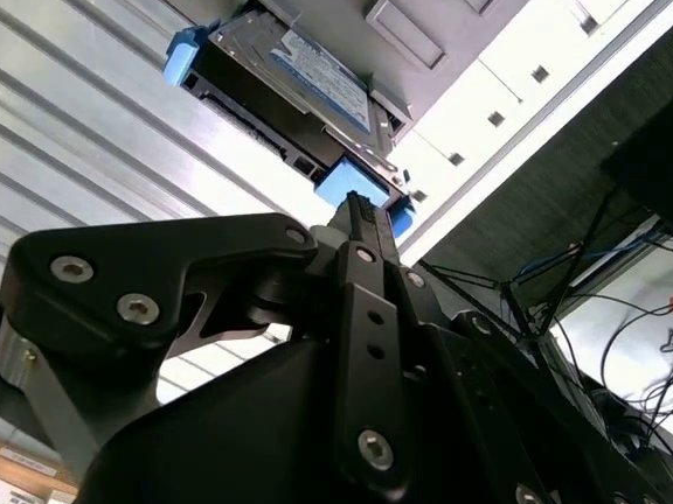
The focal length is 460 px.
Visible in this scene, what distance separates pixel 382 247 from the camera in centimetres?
13.1

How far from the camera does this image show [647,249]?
1.139 meters

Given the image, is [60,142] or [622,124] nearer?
[60,142]

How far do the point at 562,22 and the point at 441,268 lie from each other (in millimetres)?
1049

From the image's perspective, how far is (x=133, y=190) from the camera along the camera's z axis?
0.363 metres

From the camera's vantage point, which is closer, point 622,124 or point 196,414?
point 196,414

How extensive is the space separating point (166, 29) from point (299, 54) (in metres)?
0.124

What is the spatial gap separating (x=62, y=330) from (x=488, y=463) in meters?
0.066

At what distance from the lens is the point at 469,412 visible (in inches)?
3.03

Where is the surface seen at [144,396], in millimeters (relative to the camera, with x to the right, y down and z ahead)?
(-30, 23, 72)

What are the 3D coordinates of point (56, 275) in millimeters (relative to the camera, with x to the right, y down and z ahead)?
(-43, 4, 70)

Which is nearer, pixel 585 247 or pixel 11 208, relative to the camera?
pixel 11 208

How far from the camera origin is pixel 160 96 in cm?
32.5

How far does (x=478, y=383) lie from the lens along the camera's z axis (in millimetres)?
86

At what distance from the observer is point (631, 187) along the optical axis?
3.618ft

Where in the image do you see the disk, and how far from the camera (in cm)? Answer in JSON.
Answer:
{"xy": [306, 76], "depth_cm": 21.3}

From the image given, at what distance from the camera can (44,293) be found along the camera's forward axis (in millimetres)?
67

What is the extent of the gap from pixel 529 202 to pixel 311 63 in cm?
110.4
